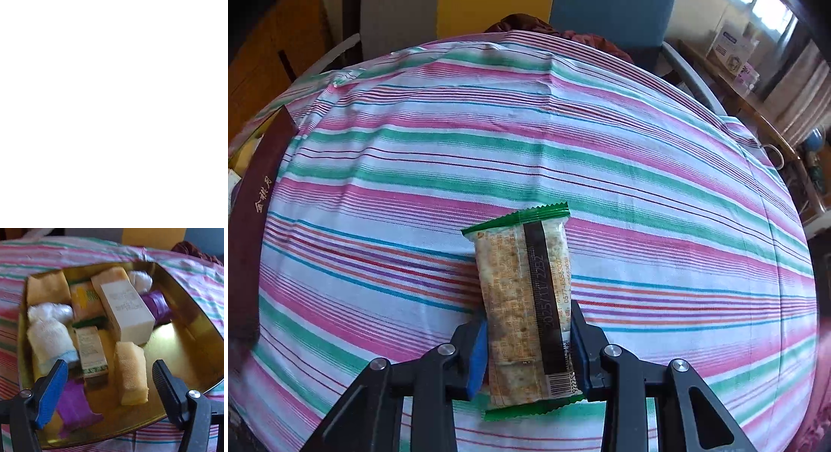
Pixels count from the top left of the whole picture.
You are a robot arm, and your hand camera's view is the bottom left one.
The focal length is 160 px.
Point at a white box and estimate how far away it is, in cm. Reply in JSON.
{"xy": [126, 310], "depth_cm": 21.7}
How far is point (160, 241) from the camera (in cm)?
87.7
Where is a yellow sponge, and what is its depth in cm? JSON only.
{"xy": [131, 371], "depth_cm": 14.5}
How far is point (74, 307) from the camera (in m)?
0.268
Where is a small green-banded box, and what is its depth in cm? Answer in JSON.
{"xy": [91, 351], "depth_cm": 20.0}
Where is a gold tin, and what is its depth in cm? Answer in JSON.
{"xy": [204, 325], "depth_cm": 23.6}
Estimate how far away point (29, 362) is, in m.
0.193
